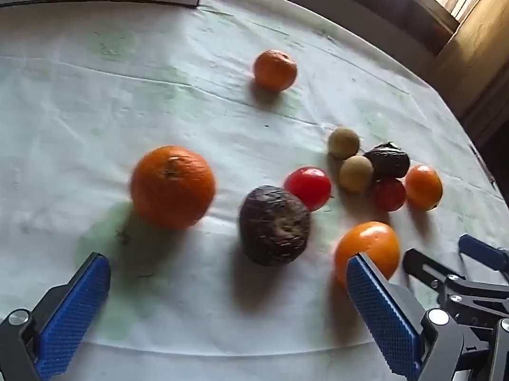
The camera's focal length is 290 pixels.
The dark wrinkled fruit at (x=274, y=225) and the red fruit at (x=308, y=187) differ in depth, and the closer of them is the dark wrinkled fruit.
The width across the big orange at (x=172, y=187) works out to 37 millimetres.
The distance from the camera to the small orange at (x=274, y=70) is 234 millimetres.
